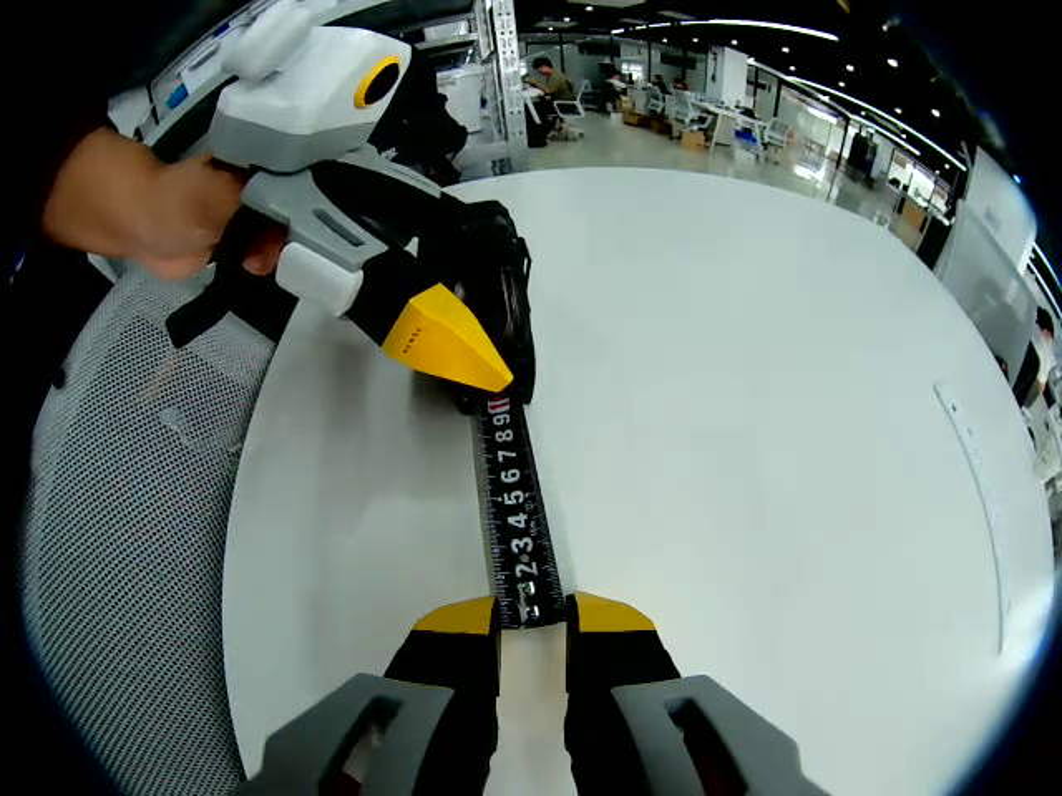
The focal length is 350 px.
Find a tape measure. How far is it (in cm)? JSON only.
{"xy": [525, 576], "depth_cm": 11.0}
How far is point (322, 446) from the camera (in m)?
0.169
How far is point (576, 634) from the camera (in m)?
0.081
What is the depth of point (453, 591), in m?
0.127
